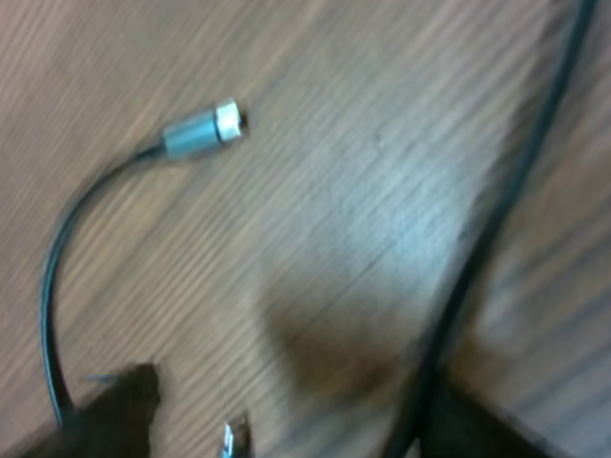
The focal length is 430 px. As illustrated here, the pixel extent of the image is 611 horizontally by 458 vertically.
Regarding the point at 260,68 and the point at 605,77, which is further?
the point at 260,68

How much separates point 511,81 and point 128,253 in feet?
0.45

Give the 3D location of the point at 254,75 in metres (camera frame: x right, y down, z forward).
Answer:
(-0.016, -0.049, 0.137)

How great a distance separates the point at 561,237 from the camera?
106 mm

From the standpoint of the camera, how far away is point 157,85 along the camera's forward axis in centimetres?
15.2

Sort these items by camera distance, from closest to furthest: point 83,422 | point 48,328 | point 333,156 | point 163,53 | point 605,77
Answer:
point 83,422 → point 605,77 → point 333,156 → point 163,53 → point 48,328

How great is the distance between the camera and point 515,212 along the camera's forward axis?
0.360 feet

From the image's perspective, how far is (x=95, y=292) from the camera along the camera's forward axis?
6.52 inches

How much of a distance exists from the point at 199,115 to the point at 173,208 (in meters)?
0.03

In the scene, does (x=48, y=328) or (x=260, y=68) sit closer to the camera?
(x=260, y=68)

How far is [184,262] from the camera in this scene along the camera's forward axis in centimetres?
14.9

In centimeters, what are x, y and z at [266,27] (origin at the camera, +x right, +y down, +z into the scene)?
(-1.2, -6.3, 13.5)

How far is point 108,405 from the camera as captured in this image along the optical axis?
7.0 centimetres

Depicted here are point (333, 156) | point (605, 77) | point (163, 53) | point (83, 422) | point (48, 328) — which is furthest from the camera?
point (48, 328)

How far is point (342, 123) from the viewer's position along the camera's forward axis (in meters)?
0.13

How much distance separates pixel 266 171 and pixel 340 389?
0.230ft

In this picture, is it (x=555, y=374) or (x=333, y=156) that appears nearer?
(x=555, y=374)

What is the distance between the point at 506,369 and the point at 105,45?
0.566 feet

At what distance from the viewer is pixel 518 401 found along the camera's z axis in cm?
11.0

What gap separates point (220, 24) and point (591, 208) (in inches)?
4.77

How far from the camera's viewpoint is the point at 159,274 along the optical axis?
153mm

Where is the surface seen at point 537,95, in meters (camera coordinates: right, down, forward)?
(0.057, -0.033, 0.108)

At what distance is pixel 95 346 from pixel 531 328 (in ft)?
0.50
